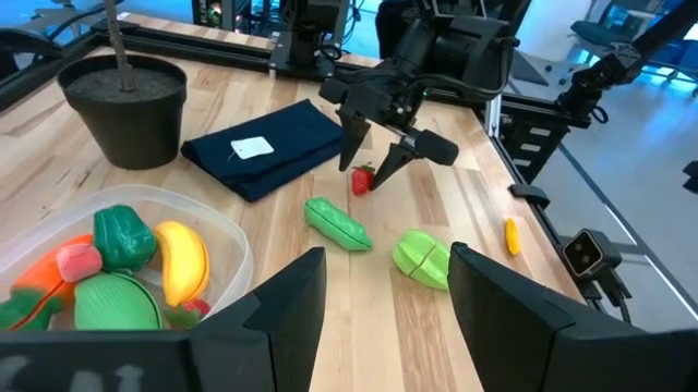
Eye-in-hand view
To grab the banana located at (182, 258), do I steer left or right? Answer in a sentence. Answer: Relative to the end effector, the banana located at (182, 258) falls on the left.
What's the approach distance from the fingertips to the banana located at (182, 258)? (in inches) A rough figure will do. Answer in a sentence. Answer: Measured along the approach axis, the fingertips are short of the banana located at (182, 258) by 7in.
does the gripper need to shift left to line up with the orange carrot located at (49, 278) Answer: yes
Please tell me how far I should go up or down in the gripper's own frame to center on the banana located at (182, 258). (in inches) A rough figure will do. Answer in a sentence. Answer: The TCP, moving up or down in gripper coordinates to center on the banana located at (182, 258), needs to go 4in down.
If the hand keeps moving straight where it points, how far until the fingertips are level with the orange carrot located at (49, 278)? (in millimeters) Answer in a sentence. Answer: The along-axis distance from the fingertips to the orange carrot located at (49, 278) works out to 126mm.
